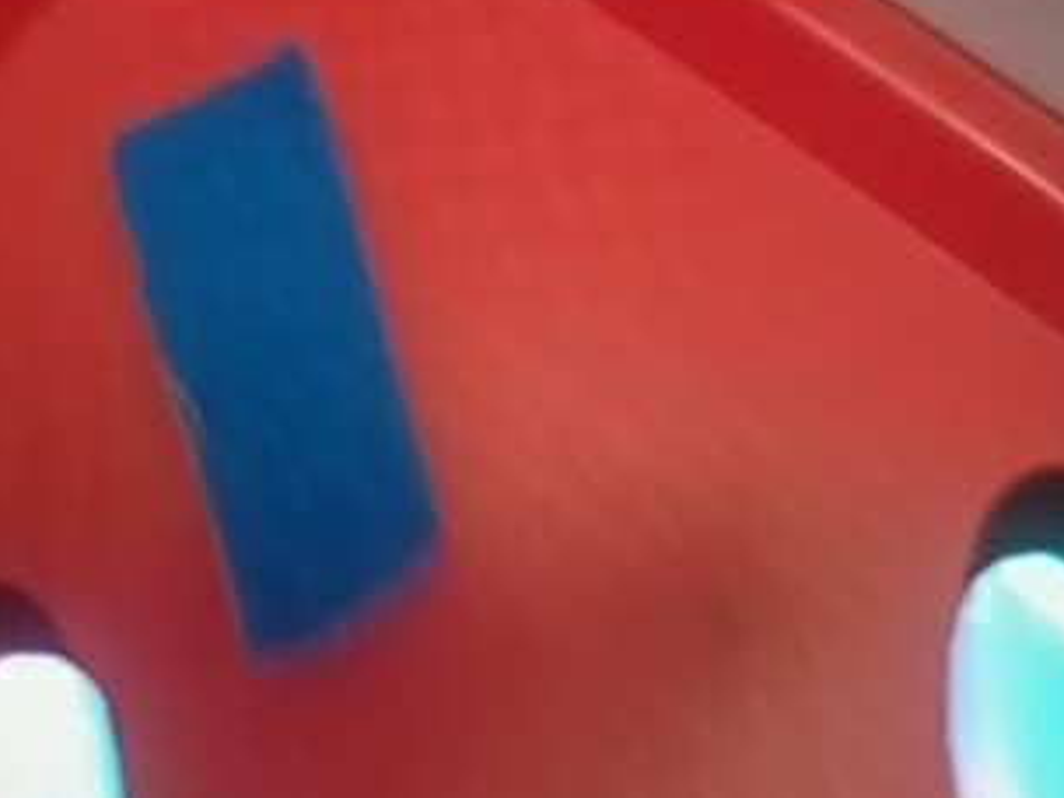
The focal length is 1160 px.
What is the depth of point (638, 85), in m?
0.167
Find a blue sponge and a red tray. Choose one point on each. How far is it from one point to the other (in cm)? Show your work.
Blue sponge: pixel (229, 187), depth ≈ 14.1 cm
Red tray: pixel (750, 281), depth ≈ 15.9 cm
Difference across the image ≈ 6.8 cm
Depth difference = 15.9 - 14.1 = 1.8 cm
Straight-line distance = sqrt(difference across the image^2 + depth difference^2) = sqrt(6.8^2 + 1.8^2) = 7.0 cm
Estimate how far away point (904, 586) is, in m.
0.148
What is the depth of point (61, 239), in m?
0.158
